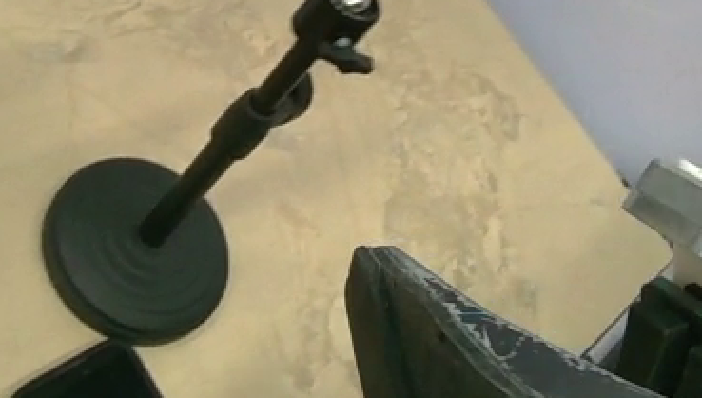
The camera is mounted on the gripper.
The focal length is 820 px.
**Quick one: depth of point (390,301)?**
Approx. 0.132 m

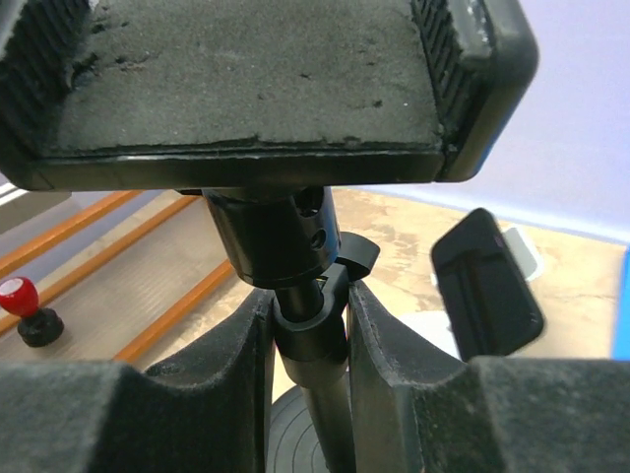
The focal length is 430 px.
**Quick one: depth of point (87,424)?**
Approx. 0.033 m

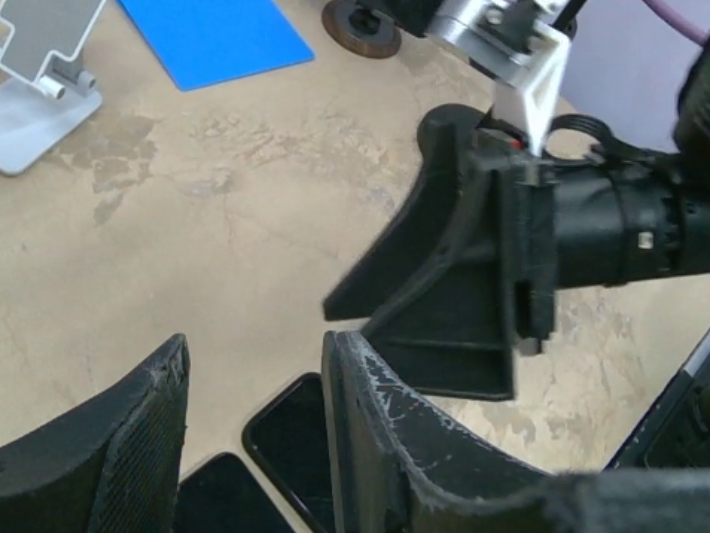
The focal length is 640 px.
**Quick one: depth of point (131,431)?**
Approx. 0.090 m

